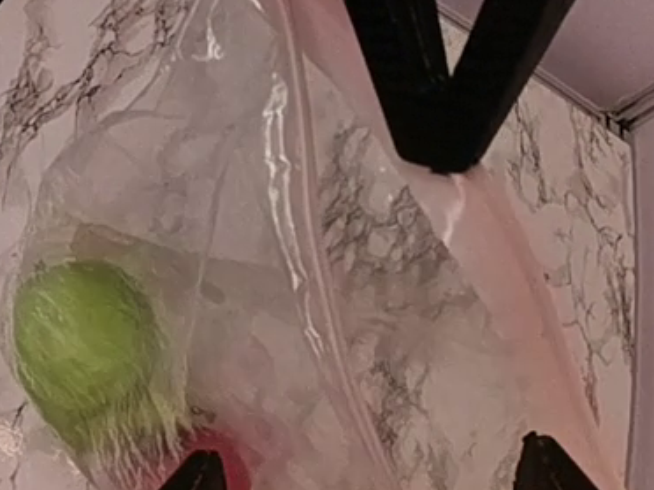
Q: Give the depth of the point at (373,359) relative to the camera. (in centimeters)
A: 46.4 cm.
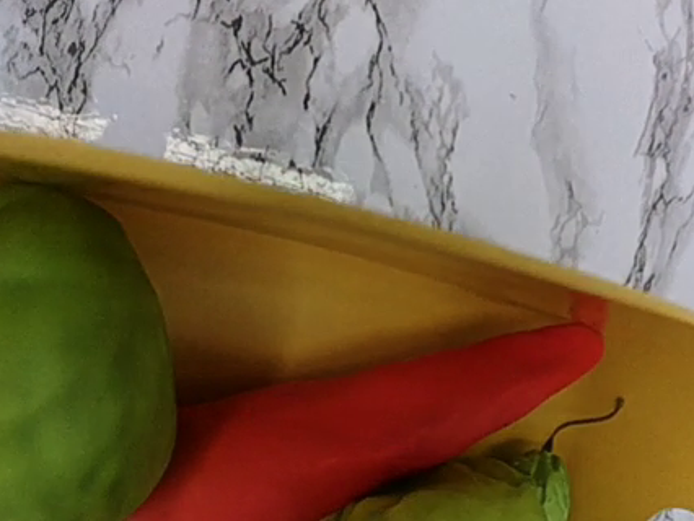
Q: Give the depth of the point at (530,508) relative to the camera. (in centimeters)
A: 13.9 cm.
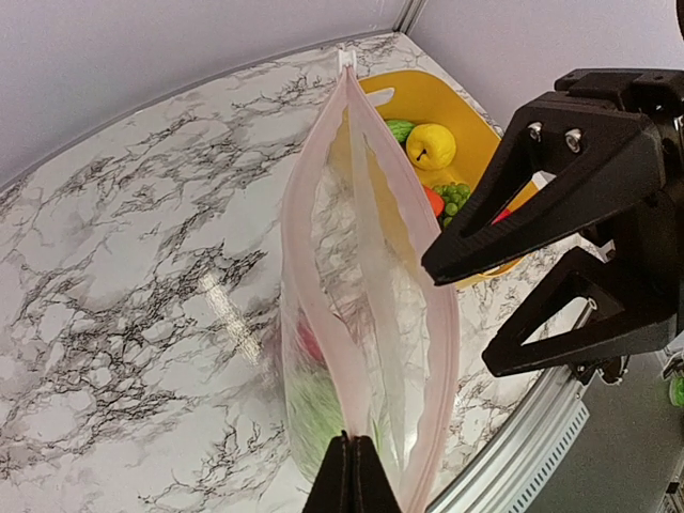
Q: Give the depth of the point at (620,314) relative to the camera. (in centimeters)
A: 11.3 cm.
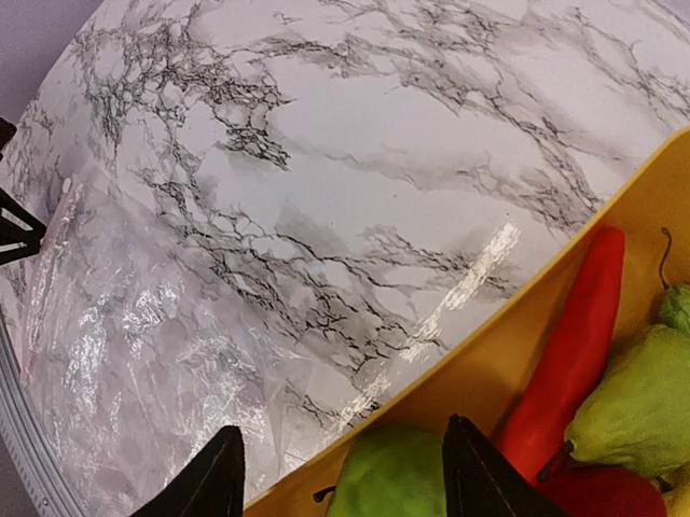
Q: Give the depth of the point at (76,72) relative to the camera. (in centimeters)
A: 40.3 cm.
